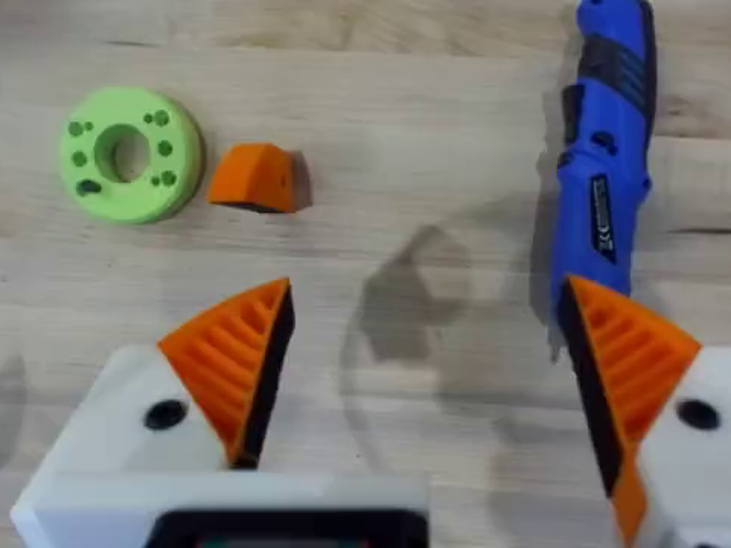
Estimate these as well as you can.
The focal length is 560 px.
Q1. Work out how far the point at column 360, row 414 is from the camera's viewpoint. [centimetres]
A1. 37.7 centimeters

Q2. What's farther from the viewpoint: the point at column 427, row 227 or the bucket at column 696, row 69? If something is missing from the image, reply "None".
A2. None

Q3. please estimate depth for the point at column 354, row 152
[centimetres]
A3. 37.0 centimeters

